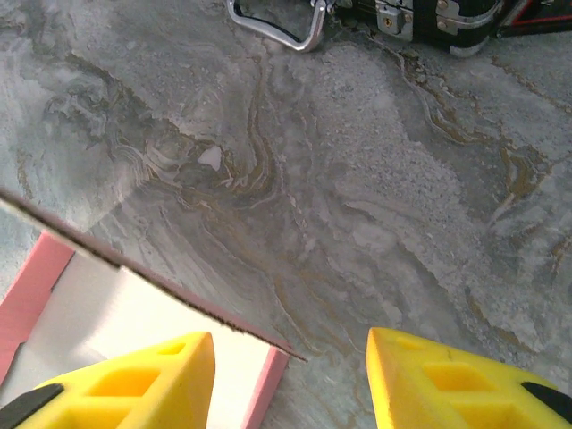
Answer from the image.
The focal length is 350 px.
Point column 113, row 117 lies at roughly thirty-two centimetres from the camera.
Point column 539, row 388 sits six centimetres from the camera.
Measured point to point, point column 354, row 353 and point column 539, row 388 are thirteen centimetres apart.
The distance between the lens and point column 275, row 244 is twenty-two centimetres.
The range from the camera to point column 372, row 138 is twenty-two centimetres.
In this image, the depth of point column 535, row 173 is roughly nineteen centimetres.
